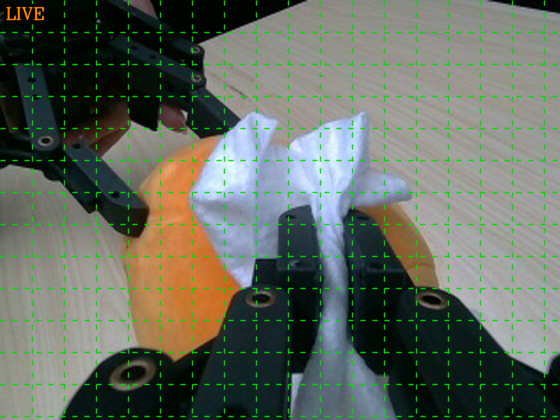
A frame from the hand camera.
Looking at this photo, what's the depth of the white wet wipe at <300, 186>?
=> 0.110 m.
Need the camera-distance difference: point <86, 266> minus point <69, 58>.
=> 0.090 m.
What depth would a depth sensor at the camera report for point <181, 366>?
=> 0.062 m.
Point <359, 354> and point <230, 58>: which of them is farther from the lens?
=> Point <230, 58>.
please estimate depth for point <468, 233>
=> 0.229 m.
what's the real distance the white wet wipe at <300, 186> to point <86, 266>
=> 0.220 m.
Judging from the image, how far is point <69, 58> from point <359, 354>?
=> 0.185 m.
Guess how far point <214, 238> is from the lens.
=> 0.102 m.
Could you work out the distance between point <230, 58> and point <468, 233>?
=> 0.382 m.
